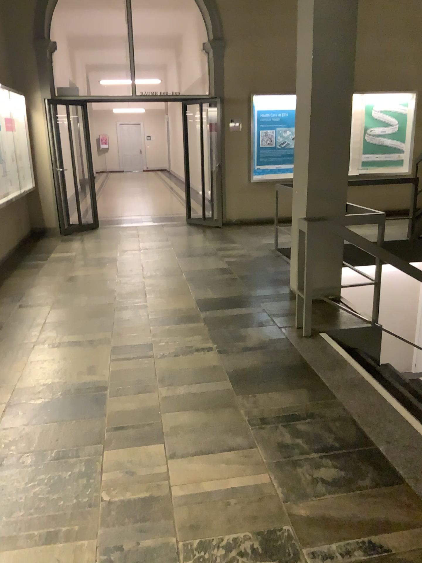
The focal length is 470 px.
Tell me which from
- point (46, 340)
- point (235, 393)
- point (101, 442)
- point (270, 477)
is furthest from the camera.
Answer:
point (46, 340)

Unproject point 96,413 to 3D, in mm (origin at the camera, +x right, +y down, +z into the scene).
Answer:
(-644, 784, 2660)

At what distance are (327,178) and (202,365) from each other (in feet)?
6.67

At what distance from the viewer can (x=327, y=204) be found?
4109 mm

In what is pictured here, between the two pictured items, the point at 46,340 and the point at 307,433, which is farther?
the point at 46,340

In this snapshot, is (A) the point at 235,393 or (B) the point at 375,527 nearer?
(B) the point at 375,527

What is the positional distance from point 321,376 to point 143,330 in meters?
1.49

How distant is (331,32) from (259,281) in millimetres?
2370

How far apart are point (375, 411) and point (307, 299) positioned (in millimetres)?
1449

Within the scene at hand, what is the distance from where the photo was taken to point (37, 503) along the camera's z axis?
2004mm

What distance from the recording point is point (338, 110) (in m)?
3.98

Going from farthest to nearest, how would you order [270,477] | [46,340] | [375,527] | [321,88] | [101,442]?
1. [321,88]
2. [46,340]
3. [101,442]
4. [270,477]
5. [375,527]

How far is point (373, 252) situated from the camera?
3.56m

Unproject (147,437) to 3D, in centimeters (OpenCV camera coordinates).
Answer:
(-33, 84, 244)

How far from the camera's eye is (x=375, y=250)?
3545 mm

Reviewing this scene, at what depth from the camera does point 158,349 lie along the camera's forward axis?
3.44 m

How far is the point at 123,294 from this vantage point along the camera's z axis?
4.65m

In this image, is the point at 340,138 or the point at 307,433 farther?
the point at 340,138

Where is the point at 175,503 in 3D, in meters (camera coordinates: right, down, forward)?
(-0.14, 0.96, 1.98)

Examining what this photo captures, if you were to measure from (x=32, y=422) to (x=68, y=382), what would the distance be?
17.2 inches

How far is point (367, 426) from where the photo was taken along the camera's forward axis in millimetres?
2471

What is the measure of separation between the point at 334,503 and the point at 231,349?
5.12 feet

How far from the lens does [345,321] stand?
3807 millimetres
